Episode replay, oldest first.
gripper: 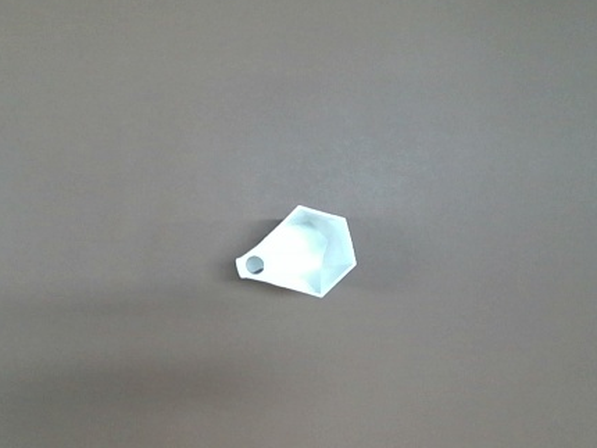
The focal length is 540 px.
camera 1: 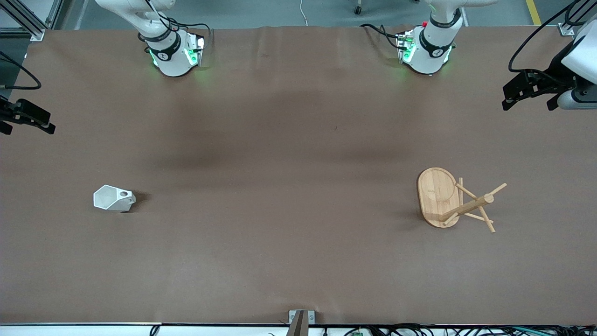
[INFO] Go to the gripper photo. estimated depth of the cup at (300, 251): 54.6 cm
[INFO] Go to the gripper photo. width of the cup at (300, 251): 9.5 cm
